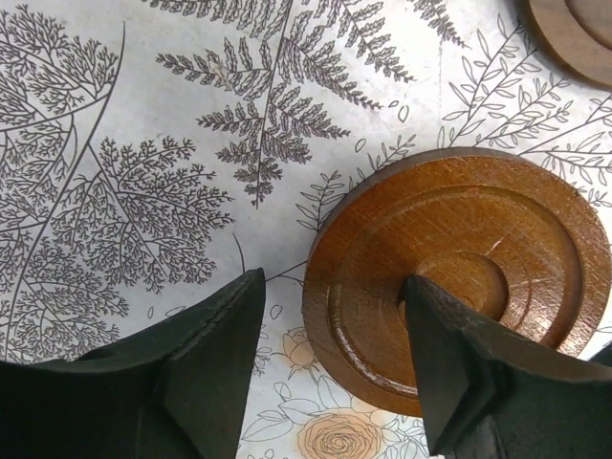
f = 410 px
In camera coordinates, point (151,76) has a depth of 0.13 meters.
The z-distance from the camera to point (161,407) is 0.06 meters.
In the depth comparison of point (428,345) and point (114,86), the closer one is point (428,345).
